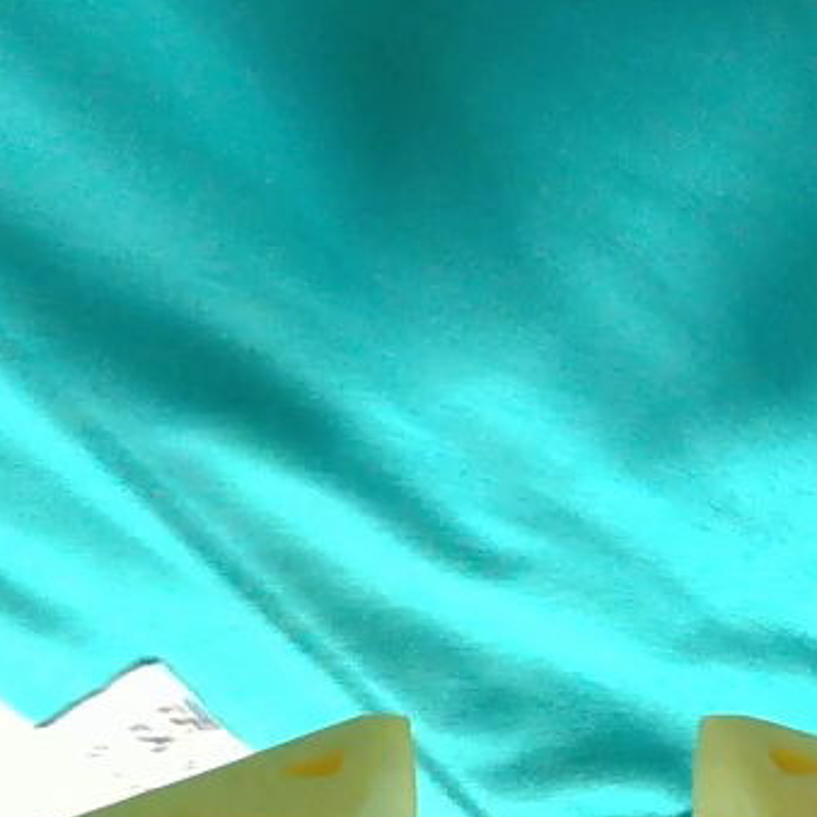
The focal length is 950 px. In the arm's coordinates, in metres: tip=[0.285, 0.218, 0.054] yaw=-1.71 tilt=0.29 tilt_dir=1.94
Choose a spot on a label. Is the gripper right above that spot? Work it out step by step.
Label: at (138, 723)
Going straight down, the gripper lands at: (628, 503)
Offset right in the image ≈ -0.100 m
Offset up in the image ≈ -0.082 m
Image right, in the arm's axes = (cos(yaw), sin(yaw)) = (cos(-1.71), sin(-1.71)) = (-0.139, -0.990)
Image up, in the arm's axes = (-sin(yaw), cos(yaw)) = (0.990, -0.139)
Move = offset right × image right + offset up × image up = -0.100 × (-0.139, -0.990) + (-0.082) × (0.990, -0.139) = (-0.067, 0.110) m
New position = tip + move = (0.285, 0.218) + (-0.067, 0.110) = (0.218, 0.328) m
Length of the move = √((-0.067)² + 0.110²) = 0.129 m
Lined up (within 0.02 m)? 0.129 ≥ 0.02, so no
